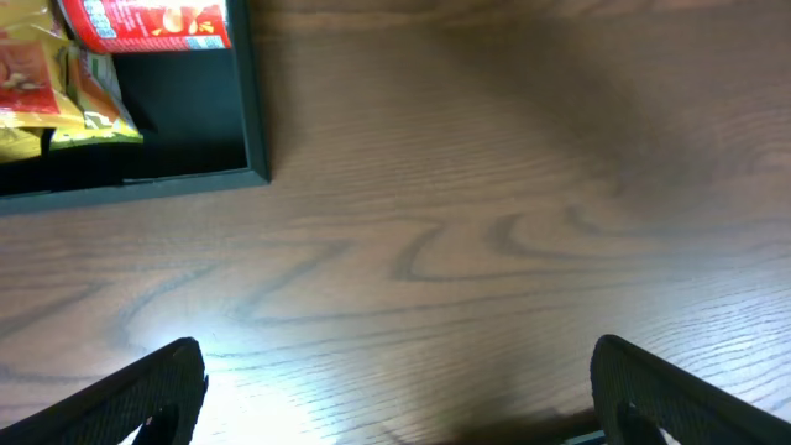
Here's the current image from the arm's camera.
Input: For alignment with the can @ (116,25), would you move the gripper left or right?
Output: Left
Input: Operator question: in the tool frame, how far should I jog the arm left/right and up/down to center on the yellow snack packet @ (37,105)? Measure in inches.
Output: 9.1 in left and 1.3 in up
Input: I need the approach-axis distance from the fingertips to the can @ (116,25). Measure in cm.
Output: 22.0 cm
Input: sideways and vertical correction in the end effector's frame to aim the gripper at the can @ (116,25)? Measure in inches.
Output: 7.2 in left and 3.1 in up
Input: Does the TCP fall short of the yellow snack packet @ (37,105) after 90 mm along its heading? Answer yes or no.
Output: Yes
